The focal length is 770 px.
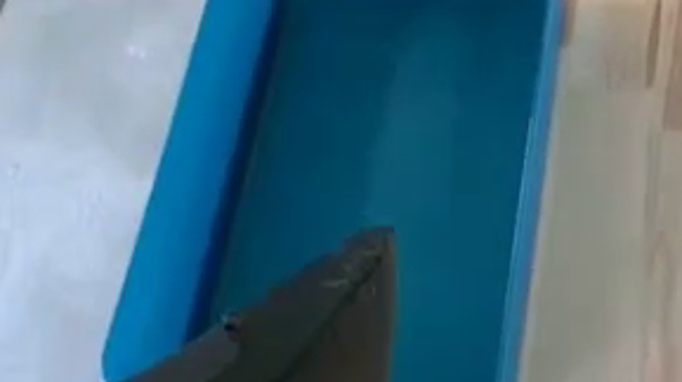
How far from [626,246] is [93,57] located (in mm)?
1554

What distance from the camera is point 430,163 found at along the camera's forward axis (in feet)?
1.340

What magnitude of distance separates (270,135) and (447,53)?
0.112 metres

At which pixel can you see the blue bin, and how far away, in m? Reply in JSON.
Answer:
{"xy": [371, 152], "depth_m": 0.425}

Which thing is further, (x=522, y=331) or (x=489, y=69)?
(x=489, y=69)

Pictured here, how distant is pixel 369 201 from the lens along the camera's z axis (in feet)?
1.368

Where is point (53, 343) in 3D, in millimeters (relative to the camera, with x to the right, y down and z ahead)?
(-512, 275, 1549)

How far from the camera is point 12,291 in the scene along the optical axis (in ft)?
5.327

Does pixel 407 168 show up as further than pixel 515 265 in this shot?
Yes

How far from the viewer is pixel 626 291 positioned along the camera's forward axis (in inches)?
13.73

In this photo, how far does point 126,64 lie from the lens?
66.41 inches

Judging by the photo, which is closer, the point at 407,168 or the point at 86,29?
the point at 407,168

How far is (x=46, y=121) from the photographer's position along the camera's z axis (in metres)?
1.727

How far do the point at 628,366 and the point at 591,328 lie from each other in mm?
24

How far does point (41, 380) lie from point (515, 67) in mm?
1353

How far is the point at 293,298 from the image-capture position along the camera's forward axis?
8.6 cm

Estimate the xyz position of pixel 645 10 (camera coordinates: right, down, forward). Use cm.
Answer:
(16.2, -9.6, 38.3)

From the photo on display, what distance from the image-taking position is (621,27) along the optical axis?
386mm
